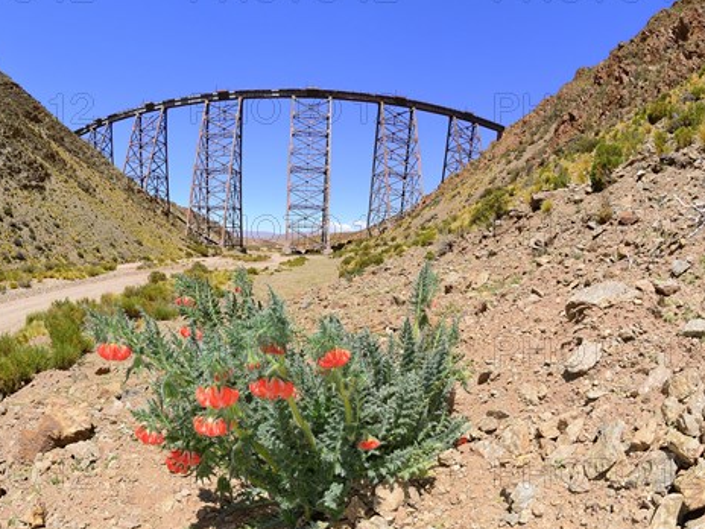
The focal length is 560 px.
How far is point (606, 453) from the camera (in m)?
3.408
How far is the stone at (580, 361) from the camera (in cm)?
439.8
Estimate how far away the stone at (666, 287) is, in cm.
482.0
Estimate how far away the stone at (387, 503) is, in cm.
368.8
